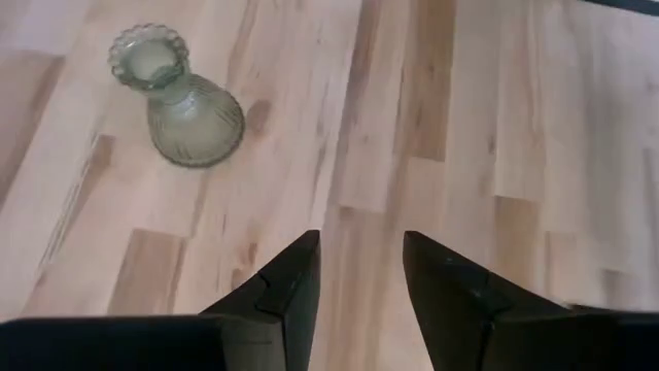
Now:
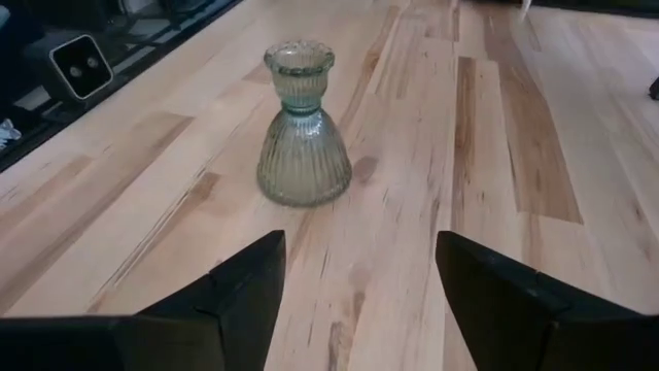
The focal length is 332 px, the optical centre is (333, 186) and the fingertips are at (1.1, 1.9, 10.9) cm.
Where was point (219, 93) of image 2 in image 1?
[85, 12]
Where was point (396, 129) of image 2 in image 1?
[293, 58]
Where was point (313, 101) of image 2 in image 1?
[182, 92]
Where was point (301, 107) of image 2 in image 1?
[168, 102]
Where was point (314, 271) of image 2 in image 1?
[216, 229]
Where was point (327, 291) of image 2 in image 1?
[228, 245]
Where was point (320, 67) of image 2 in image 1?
[177, 65]
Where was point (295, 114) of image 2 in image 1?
[169, 105]
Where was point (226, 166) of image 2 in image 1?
[117, 125]
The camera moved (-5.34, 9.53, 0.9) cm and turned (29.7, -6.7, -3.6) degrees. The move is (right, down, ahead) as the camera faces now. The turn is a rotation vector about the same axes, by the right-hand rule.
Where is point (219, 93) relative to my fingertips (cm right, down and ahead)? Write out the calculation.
Same point in image 1: (85, 12)
Lens distortion: small
Corrected for the turn = (85, 12) rotated by (-29.7, 6.7, 3.6) degrees = (169, 192)
Disparity in y = 192 - 93 = 99 px
Pixels from centre = 192 - 186 = 6 px
Depth = (focal length * move down - pixels from centre * move ahead) / disparity = (332 * 9.53 - 6 * 0.9) / 99 = (3163.96 - 5.4) / 99 = 3158.56 / 99 = 31.9 cm
Right of the camera = (x - centre x) * depth / focal length = (219 - 333) * 31.9 / 332 = -11.0 cm
Down from the camera = (y - centre y) * depth / focal length = (93 - 186) * 31.9 / 332 = -8.9 cm
From the fingertips = (right, down, depth) - fingertips = (-11.0, -8.9, 31.9) - (1.1, 1.9, 10.9) = (-12.1, -10.8, 21.0) cm
Between the fingers? no
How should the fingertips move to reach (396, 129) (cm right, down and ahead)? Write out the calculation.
Same point in image 1: (293, 58)
Lens distortion: small
Corrected for the turn = (293, 58) rotated by (-29.7, 6.7, 3.6) degrees = (336, 236)
Disparity in y = 236 - 129 = 107 px
Pixels from centre = 236 - 186 = 50 px
Depth = (focal length * move down - pixels from centre * move ahead) / disparity = (332 * 9.53 - 50 * 0.9) / 107 = (3163.96 - 45) / 107 = 3118.96 / 107 = 29.1 cm
Right of the camera = (x - centre x) * depth / focal length = (396 - 333) * 29.1 / 332 = 5.5 cm
Down from the camera = (y - centre y) * depth / focal length = (129 - 186) * 29.1 / 332 = -5.0 cm
From the fingertips = (right, down, depth) - fingertips = (5.5, -5.0, 29.1) - (1.1, 1.9, 10.9) = (4.4, -6.9, 18.2) cm
Between the fingers? no
